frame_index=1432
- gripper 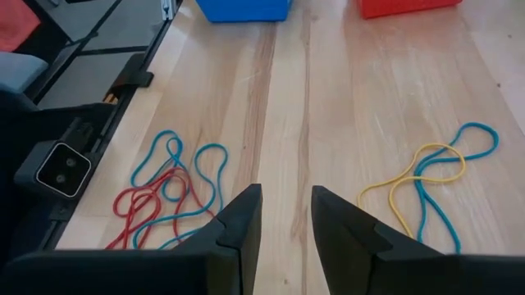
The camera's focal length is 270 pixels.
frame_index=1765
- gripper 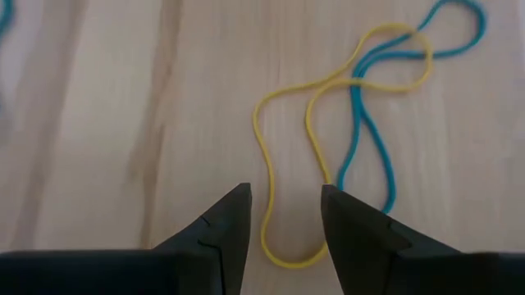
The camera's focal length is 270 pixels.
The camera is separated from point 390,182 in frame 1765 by 12.5 cm.
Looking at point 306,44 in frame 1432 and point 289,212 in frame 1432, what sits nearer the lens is point 289,212 in frame 1432.
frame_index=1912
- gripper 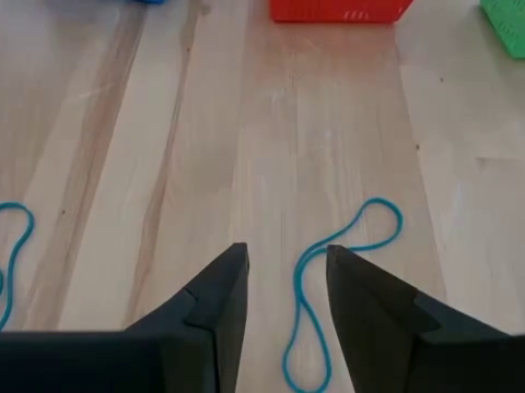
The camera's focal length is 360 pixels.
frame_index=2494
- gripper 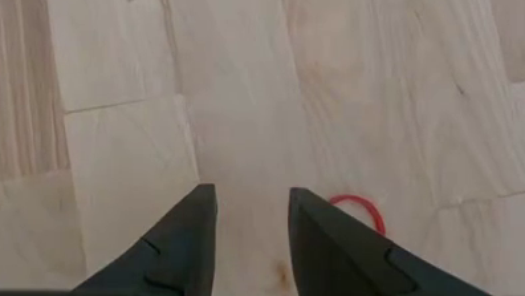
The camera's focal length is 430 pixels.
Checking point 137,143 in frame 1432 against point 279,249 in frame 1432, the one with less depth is point 279,249 in frame 1432.
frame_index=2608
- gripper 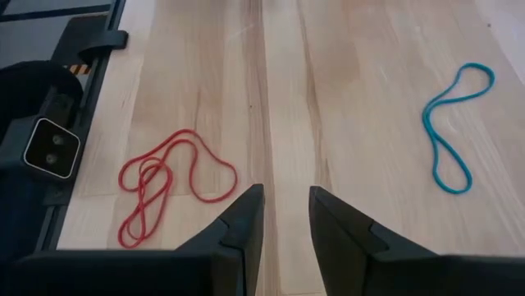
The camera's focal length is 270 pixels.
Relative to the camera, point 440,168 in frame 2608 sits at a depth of 21.7 cm.
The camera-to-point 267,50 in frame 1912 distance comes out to 32.0 cm.
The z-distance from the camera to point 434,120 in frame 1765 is 13.4 cm.
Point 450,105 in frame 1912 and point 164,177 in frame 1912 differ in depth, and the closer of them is point 164,177 in frame 1912.
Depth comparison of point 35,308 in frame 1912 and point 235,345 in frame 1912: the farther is point 35,308 in frame 1912.
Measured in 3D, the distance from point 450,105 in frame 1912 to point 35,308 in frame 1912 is 34.1 cm.
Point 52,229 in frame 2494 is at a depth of 15.2 cm.
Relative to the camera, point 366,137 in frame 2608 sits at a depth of 23.5 cm.
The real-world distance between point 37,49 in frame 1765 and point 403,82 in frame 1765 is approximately 18.2 cm.
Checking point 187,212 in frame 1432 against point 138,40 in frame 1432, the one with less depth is point 187,212 in frame 1432.
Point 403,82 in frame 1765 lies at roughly 13.7 cm from the camera.
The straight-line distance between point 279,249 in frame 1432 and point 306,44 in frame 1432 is 26.4 cm.
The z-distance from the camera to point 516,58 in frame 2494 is 19.9 cm.
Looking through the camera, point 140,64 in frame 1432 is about 38.8 cm away.
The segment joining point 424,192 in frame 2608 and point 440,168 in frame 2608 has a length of 2.7 cm.
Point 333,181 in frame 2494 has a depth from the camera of 17.7 cm.
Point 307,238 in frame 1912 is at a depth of 23.6 cm.
